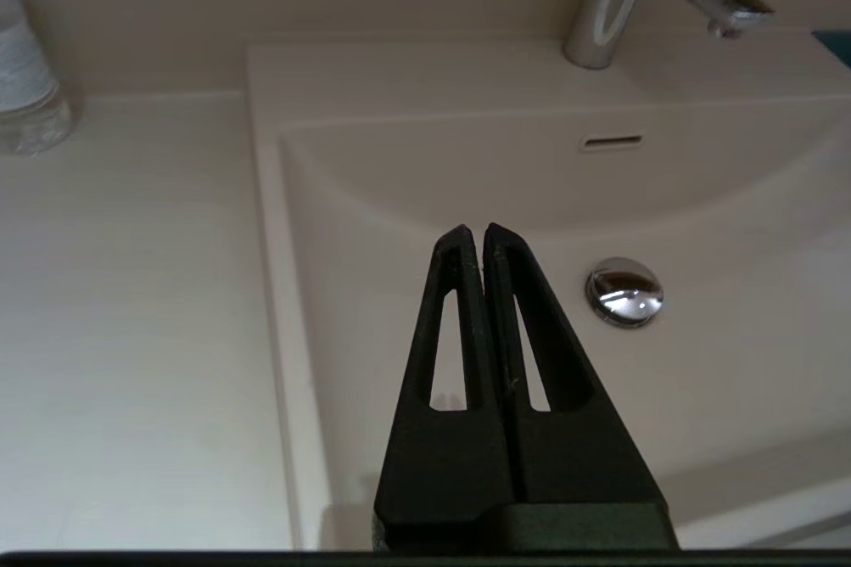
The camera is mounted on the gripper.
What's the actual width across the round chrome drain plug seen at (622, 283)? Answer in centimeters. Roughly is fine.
7 cm

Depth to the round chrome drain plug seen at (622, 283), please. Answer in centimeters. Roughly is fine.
50 cm

